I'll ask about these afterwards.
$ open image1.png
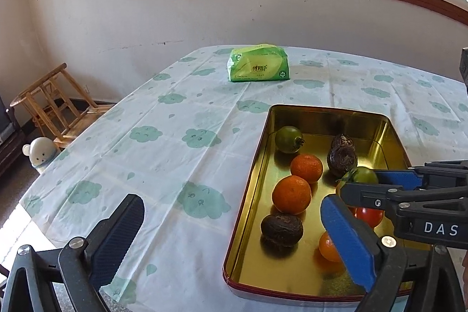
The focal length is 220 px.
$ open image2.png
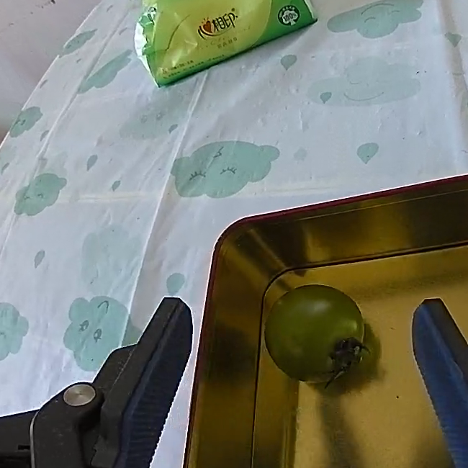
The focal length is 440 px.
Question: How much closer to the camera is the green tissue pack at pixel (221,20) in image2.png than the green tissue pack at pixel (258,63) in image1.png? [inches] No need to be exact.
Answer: 6 in

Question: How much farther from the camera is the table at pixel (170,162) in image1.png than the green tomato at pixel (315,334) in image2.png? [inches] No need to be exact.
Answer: 6 in

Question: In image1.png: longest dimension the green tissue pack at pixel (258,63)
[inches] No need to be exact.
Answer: 5 in

